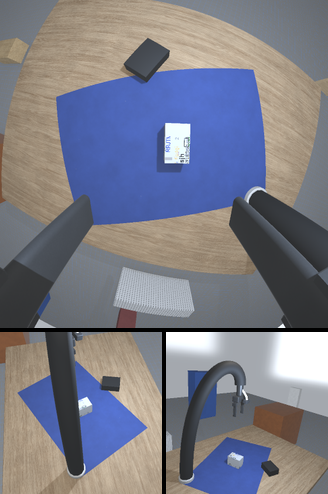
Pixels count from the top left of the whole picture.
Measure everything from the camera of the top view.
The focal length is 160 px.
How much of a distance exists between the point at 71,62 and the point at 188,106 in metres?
0.413

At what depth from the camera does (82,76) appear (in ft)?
1.371

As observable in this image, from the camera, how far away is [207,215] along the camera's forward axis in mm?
503

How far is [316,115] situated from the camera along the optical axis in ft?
1.495

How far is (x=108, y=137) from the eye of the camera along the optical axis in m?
0.454

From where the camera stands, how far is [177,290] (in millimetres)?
1226

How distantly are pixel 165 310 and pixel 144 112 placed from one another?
4.853 ft

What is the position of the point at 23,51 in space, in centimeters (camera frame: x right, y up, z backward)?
(-140.1, 111.5, -91.6)

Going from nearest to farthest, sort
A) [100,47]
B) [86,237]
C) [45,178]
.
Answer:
[100,47], [45,178], [86,237]

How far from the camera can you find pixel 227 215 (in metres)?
0.507

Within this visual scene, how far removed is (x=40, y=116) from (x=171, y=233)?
598mm

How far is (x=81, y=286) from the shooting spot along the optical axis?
4.633 feet

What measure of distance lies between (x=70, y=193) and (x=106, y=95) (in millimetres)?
335

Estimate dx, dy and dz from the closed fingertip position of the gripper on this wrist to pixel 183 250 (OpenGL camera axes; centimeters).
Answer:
(7.1, -27.2, -42.5)

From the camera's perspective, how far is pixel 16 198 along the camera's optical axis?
47.8 centimetres

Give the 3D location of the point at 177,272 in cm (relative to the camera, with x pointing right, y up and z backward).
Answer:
(13.7, -107.8, -137.7)

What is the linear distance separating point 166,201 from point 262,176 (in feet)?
1.107

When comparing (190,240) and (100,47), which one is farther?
(190,240)

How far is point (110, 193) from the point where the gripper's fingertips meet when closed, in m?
0.420

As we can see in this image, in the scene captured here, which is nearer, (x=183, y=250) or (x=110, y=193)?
(x=110, y=193)

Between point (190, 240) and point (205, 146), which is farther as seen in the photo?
point (190, 240)

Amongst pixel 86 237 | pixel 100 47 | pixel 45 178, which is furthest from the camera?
pixel 86 237

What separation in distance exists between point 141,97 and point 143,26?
0.258m

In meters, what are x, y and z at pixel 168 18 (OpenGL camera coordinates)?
(0.015, 0.483, -0.390)

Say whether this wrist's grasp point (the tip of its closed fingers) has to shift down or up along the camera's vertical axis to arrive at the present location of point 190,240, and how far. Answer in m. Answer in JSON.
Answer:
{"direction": "down", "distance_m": 0.229}

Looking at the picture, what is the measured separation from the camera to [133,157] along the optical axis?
0.465m

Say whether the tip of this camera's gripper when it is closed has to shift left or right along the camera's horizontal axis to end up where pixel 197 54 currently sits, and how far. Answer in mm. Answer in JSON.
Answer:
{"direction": "right", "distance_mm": 103}
